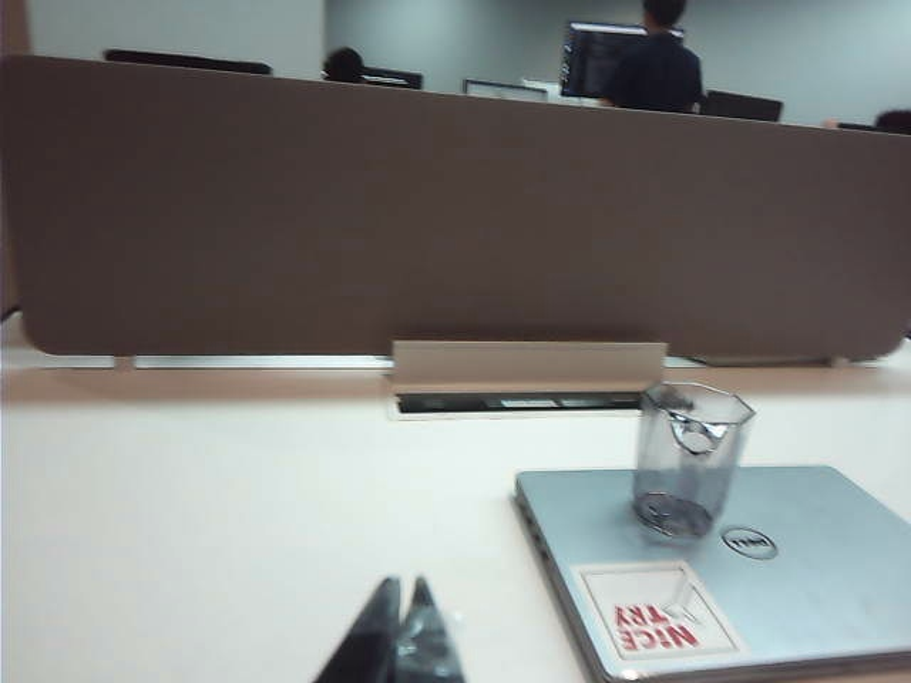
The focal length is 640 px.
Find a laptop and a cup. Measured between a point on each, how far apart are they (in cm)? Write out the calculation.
Laptop: pixel (794, 589), depth ≈ 46.0 cm
Cup: pixel (693, 426), depth ≈ 46.4 cm
Gap in the image plane ≈ 13.4 cm
Depth gap = 46.4 - 46.0 = 0.4 cm
Total distance = sqrt(gap in the image plane^2 + depth gap^2) = sqrt(13.4^2 + 0.4^2) = 13.4 cm
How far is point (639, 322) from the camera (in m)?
0.890
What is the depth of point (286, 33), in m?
2.937
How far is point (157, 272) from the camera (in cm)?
74.7
